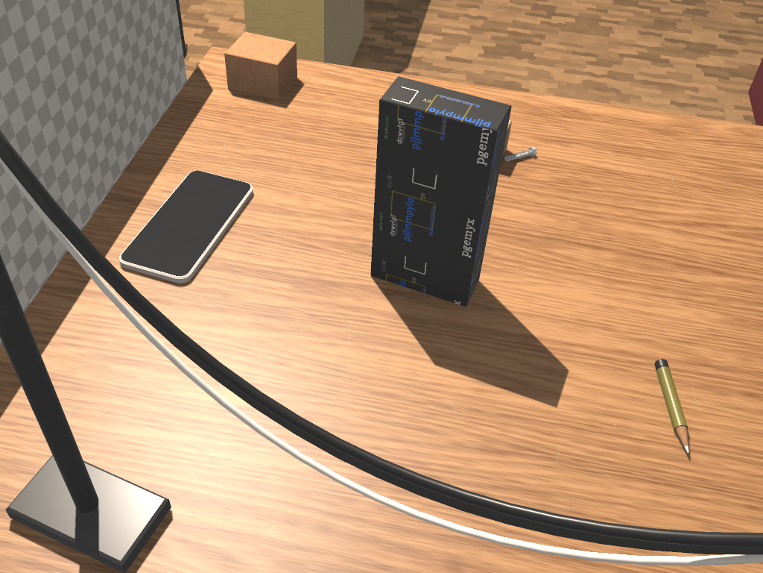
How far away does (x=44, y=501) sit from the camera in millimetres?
542

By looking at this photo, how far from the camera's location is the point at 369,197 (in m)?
0.808

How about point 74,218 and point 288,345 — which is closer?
point 288,345

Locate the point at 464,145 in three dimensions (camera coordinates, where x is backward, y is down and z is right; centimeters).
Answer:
(-59.4, -10.4, 6.2)

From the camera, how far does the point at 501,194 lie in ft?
2.695

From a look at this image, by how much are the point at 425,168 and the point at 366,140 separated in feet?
0.879

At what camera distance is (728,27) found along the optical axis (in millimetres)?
2675

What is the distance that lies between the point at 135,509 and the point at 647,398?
0.399 m

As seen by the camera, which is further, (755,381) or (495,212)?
(495,212)

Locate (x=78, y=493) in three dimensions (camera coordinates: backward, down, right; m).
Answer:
(-0.519, 0.134, -0.197)

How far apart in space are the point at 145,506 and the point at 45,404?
12.6cm

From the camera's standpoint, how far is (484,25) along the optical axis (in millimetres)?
2608

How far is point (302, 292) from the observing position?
0.710 m

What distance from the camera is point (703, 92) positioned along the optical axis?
238.0cm

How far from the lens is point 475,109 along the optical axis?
1.945 ft

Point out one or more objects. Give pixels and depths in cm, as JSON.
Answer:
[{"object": "box", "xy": [435, 187], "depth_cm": 63.1}, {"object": "pen", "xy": [672, 401], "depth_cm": 63.2}]

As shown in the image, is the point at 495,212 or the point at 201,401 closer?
the point at 201,401

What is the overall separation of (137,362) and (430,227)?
0.262 m
